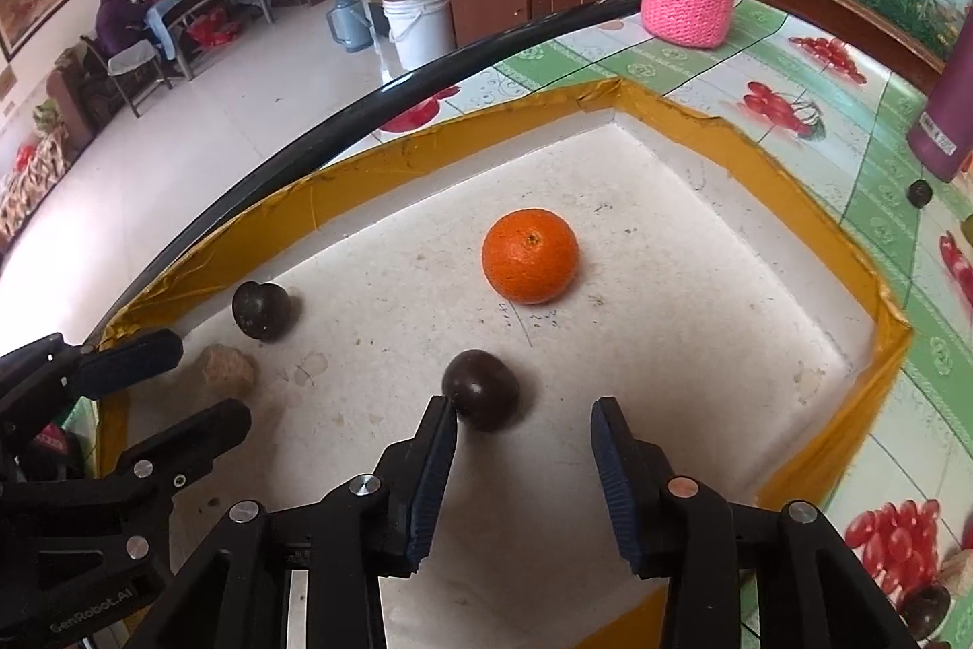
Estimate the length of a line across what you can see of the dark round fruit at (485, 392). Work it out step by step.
Actual size ≈ 2.6 cm
Edges: (452, 359), (510, 417)
Size in pixels = √((510 − 452)² + (417 − 359)²) = 82 px
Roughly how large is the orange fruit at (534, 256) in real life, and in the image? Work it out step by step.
Actual size ≈ 3.4 cm
Edges: (482, 256), (578, 256)
Size in pixels = 578 − 482 = 96 px
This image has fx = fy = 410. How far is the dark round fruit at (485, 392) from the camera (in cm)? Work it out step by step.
Distance from the camera = focal length × actual size / size in pixels = 410 × 2.6 / 82 = 13.0 cm
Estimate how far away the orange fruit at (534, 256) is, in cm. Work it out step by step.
Distance from the camera = focal length × actual size / size in pixels = 410 × 3.4 / 96 = 14.5 cm
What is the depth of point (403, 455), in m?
0.092
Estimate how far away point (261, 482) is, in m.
0.126
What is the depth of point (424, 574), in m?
0.112
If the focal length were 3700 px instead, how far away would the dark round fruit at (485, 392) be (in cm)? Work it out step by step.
Distance from the camera = focal length × actual size / size in pixels = 3700 × 2.6 / 82 = 117.3 cm
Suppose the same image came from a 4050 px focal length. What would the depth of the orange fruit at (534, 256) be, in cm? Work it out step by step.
Distance from the camera = focal length × actual size / size in pixels = 4050 × 3.4 / 96 = 143.4 cm
